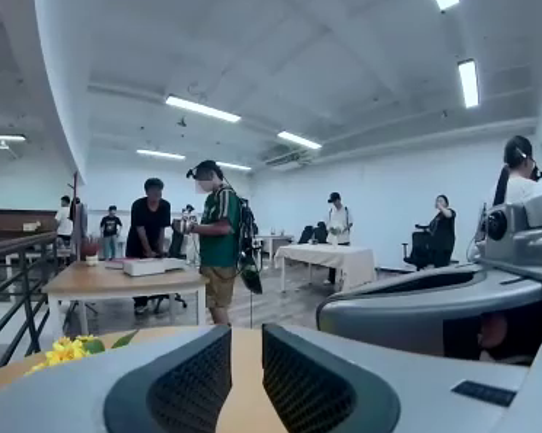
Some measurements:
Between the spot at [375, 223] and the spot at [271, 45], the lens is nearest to the spot at [271, 45].
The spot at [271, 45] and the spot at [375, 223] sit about 4.16 m from each other.
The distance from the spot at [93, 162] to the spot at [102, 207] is 1.25 m.
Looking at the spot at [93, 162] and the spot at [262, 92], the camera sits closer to the spot at [262, 92].
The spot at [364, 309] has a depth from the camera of 0.10 m.
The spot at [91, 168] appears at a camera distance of 4.62 m.
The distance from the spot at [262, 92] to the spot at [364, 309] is 4.49 m.
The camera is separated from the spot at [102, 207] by 4.85 m.
